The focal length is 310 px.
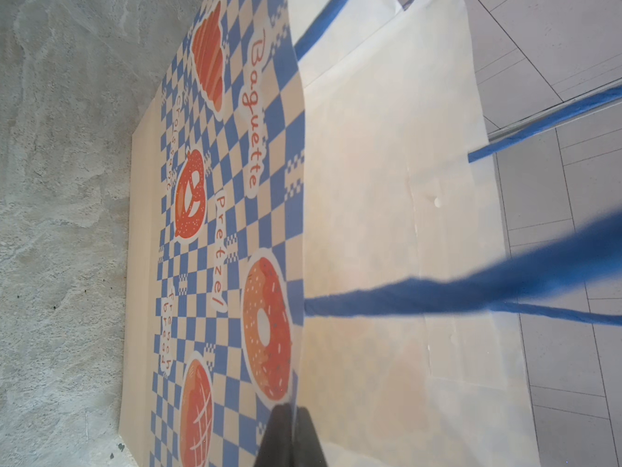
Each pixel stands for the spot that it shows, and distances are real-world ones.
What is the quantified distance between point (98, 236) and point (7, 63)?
6.33 inches

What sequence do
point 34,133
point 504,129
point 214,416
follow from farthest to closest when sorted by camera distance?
1. point 504,129
2. point 34,133
3. point 214,416

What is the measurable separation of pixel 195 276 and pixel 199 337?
0.093 feet

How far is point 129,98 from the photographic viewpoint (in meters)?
0.32

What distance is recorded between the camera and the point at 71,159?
10.88 inches

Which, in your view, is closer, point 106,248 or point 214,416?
point 214,416

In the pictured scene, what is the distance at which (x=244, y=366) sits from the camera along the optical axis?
0.364 ft

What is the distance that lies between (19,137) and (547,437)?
40.95 inches

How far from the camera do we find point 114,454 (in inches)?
10.26

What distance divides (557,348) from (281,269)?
0.88 m

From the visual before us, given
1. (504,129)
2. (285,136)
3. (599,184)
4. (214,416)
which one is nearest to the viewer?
(285,136)

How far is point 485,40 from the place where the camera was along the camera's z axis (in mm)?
572

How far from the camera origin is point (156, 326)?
7.99 inches

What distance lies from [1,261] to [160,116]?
17.3 cm

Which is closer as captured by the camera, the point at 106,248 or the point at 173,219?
the point at 173,219

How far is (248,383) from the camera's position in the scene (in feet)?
0.35

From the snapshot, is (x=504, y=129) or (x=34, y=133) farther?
(x=504, y=129)

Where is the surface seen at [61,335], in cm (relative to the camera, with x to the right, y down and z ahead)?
(-21.5, 8.2, 25.0)

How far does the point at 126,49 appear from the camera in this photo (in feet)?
1.07

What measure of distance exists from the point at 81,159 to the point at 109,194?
0.124 ft

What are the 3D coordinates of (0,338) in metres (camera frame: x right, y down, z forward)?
(-0.246, 0.077, 0.225)

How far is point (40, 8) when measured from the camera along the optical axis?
0.28m

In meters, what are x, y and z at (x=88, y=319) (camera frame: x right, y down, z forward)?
(-0.201, 0.072, 0.265)
